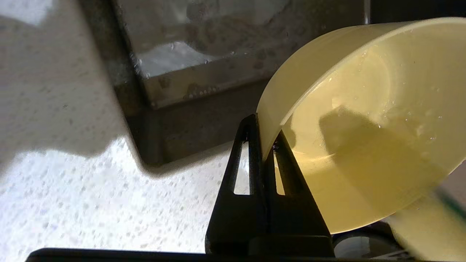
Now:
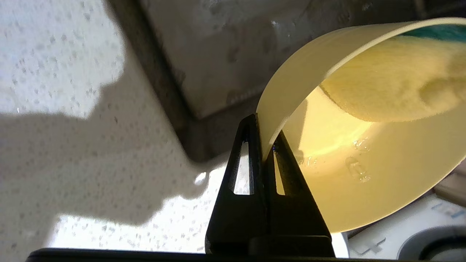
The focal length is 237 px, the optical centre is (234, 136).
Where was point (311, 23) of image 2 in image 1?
[276, 33]
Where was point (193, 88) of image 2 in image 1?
[153, 77]
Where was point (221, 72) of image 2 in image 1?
[183, 64]
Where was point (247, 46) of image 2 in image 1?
[213, 43]
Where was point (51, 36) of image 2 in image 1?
out of view
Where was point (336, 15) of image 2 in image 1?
[300, 29]
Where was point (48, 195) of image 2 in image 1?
out of view
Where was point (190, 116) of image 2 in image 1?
[146, 105]
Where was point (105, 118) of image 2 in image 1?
[58, 118]
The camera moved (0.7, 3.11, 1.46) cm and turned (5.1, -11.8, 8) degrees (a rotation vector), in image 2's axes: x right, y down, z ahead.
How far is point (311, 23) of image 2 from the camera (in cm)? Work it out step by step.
In image 1: (276, 33)
Lens distortion: small
With the camera's turn undone = (276, 33) rotated by (-5.1, 11.8, -8) degrees = (312, 44)
Disparity in y = 44 − 23 = 21 px
Pixels from centre = 44 − 136 = -92 px
Depth = (focal length × move down − pixels from centre × move ahead) ÷ disparity = (237 × 3.11 − (-92) × 1.46) ÷ 21 = (737.07 − (-134.32)) ÷ 21 = 871.39 ÷ 21 = 41.5 cm
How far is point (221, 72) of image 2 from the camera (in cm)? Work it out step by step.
In image 1: (183, 64)
Lens distortion: small
With the camera's turn undone = (183, 64) rotated by (-5.1, 11.8, -8) degrees = (225, 92)
Disparity in y = 92 − 72 = 20 px
Pixels from centre = 92 − 136 = -44 px
Depth = (focal length × move down − pixels from centre × move ahead) ÷ disparity = (237 × 3.11 − (-44) × 1.46) ÷ 20 = (737.07 − (-64.24)) ÷ 20 = 801.31 ÷ 20 = 40.1 cm
